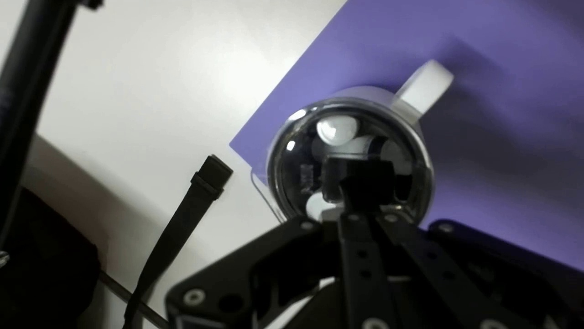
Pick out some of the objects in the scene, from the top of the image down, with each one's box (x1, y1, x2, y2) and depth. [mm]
purple paper sheet: [230, 0, 584, 270]; 236 mm
white mug: [266, 60, 454, 223]; 171 mm
black strap: [123, 155, 233, 329]; 314 mm
black fabric bag: [0, 189, 100, 329]; 331 mm

